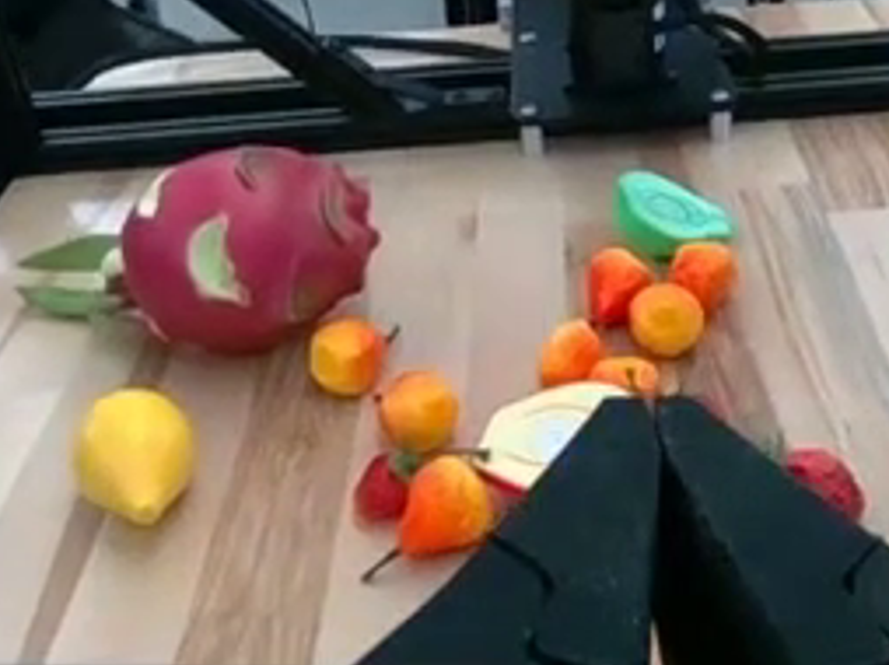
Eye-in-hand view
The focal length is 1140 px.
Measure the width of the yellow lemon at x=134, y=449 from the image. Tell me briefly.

Around 0.039 m, I'd say.

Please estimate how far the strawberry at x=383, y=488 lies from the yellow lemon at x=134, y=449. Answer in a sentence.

I'd say 0.090 m.

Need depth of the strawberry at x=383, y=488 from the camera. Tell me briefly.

0.410 m, roughly.

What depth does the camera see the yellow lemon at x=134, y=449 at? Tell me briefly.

Roughly 0.408 m.

